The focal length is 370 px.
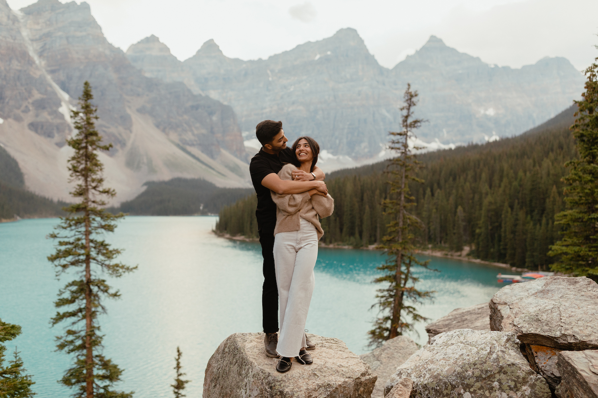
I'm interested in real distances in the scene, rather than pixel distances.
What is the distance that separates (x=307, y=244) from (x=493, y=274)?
56.7 metres

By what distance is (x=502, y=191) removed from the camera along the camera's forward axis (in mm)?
71062

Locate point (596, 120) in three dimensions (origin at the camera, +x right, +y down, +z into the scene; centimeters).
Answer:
(1128, -299, 1391)

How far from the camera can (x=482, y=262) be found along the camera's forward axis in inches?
2530

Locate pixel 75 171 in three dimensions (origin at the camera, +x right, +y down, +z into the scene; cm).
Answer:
(-977, -119, 1600)

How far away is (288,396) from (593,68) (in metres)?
16.7

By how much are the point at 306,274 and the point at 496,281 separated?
169ft

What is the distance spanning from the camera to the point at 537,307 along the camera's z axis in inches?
212

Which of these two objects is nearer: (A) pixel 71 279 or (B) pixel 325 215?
(B) pixel 325 215

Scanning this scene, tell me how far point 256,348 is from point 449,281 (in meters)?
47.3

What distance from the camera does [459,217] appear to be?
74312 millimetres

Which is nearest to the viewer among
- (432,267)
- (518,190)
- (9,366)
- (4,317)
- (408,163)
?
(9,366)

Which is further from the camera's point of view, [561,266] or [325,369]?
[561,266]

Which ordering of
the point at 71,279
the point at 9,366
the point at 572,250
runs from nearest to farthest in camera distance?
the point at 9,366 → the point at 572,250 → the point at 71,279

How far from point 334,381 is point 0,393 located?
19.9 ft

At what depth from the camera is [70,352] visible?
15281 mm

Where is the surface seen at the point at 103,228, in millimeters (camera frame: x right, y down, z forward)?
(-9070, 1362, 17047)

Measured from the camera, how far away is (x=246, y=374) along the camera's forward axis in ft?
16.6

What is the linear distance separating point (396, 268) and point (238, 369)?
16.3 m

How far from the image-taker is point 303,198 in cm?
478

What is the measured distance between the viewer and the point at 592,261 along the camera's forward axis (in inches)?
556

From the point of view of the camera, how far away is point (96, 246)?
53.3ft

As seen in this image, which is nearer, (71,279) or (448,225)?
(71,279)
